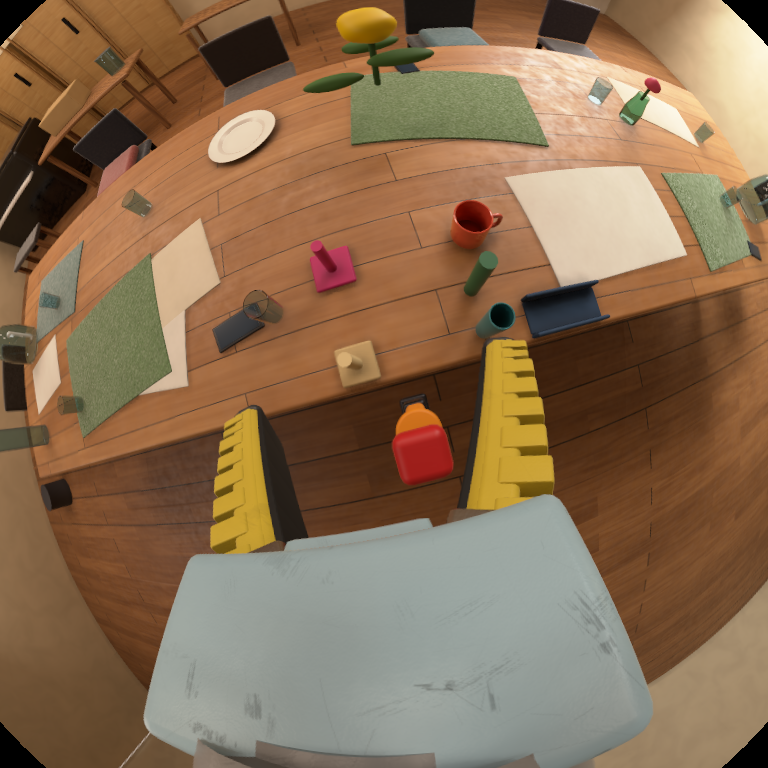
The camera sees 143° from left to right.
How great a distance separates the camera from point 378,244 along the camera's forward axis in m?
0.69

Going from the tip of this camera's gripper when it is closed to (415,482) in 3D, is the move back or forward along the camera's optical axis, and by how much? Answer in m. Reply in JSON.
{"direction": "forward", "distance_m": 0.096}

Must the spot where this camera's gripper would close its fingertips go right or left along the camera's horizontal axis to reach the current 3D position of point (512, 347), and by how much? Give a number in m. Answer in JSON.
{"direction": "right", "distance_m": 0.056}

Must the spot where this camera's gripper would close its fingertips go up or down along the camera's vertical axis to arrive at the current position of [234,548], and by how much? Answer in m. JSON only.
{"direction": "down", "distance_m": 0.038}

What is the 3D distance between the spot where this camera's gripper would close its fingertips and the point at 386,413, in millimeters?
1341

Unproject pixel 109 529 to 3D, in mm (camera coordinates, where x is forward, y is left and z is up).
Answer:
(1687, 2361, -1251)

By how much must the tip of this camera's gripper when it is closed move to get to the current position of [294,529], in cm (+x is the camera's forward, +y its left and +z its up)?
(-5.6, 2.3, -3.7)

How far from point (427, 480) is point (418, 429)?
42 mm

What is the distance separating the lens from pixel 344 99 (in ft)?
2.31

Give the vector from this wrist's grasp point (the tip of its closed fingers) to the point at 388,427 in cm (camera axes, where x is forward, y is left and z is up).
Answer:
(133.4, -2.6, -20.2)

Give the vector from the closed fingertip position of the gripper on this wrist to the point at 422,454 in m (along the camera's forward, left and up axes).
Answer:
(0.093, -0.034, -0.048)

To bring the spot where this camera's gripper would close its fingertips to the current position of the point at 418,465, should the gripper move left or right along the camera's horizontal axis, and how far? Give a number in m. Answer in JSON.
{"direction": "right", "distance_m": 0.031}

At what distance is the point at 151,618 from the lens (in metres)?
1.67

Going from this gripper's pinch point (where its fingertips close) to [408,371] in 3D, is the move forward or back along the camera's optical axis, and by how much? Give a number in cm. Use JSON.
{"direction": "forward", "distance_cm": 54.8}

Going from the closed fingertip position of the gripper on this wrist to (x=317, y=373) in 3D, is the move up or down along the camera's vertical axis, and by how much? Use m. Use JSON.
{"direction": "up", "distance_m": 0.032}

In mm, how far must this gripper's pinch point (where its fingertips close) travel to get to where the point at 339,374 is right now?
571

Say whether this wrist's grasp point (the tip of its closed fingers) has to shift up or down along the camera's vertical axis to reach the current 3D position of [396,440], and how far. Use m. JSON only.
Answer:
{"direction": "down", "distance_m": 0.037}

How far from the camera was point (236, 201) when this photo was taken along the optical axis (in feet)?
2.40

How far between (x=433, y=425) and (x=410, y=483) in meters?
0.05

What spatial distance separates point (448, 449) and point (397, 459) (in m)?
0.04
